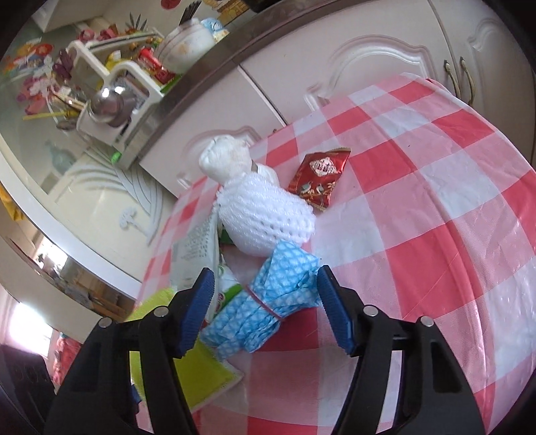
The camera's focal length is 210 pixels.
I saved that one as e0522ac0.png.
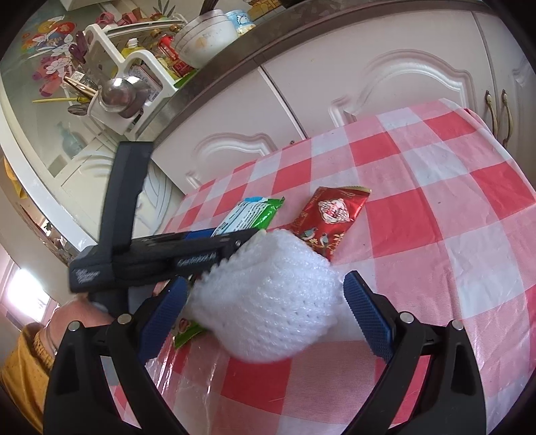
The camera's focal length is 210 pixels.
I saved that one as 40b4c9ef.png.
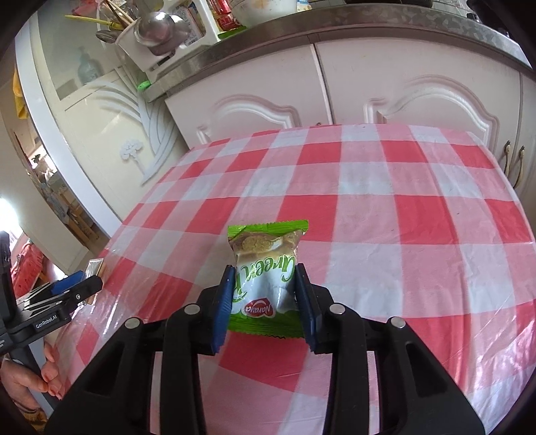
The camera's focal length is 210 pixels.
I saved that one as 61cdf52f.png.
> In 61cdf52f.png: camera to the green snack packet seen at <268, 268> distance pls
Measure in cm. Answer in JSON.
{"estimate_cm": 10.8}
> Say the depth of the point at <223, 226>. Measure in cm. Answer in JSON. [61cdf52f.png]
{"estimate_cm": 21.5}
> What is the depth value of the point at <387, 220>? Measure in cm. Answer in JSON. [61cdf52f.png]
{"estimate_cm": 15.0}
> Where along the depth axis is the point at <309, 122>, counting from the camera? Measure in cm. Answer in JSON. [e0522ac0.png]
{"estimate_cm": 30.3}
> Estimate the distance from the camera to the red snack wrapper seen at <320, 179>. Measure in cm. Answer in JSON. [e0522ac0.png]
{"estimate_cm": 18.7}
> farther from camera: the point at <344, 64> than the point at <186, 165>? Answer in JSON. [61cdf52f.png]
{"estimate": false}
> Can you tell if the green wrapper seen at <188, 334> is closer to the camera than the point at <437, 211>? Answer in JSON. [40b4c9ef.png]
{"estimate": false}
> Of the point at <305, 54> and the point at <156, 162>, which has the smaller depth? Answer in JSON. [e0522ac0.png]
{"estimate": "point at <305, 54>"}
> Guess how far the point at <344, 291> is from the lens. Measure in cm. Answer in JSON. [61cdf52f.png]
{"estimate_cm": 12.5}
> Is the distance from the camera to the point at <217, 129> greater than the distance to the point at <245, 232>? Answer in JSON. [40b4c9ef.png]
{"estimate": true}
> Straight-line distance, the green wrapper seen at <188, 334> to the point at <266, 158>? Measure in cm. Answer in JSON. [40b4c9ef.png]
{"estimate_cm": 29.8}
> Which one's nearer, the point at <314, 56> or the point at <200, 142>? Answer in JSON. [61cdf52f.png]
{"estimate": "point at <314, 56>"}
